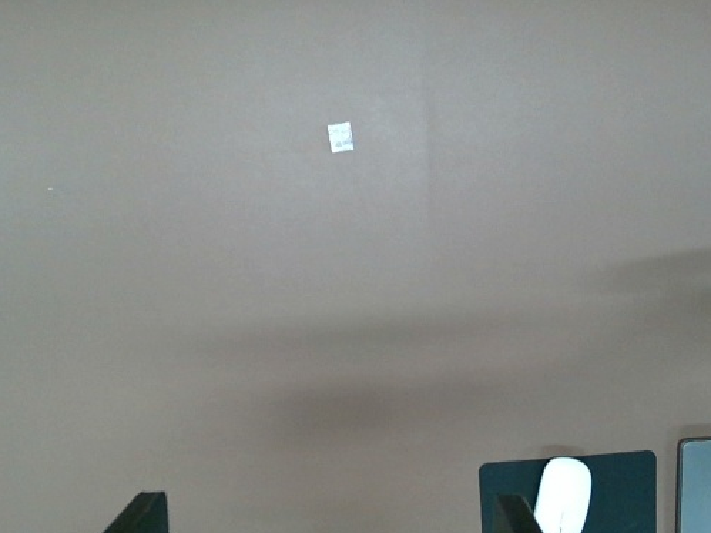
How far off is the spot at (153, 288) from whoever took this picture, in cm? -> It's roughly 62.3 cm from the lens.
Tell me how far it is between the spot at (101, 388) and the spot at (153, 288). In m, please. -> About 0.136 m, straight-line.
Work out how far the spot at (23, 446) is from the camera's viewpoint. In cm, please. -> That's 64.9 cm.
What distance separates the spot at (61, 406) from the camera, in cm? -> The depth is 64.2 cm.
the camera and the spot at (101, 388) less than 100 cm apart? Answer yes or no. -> yes
